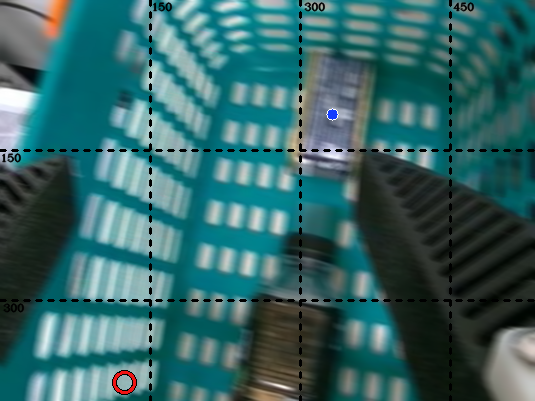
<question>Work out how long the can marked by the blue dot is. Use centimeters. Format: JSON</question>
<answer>{"result_cm": 9.5}</answer>
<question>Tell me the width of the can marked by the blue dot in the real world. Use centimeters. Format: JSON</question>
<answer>{"result_cm": 5.0}</answer>
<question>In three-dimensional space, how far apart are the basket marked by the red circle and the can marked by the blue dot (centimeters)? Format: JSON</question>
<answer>{"result_cm": 24.6}</answer>
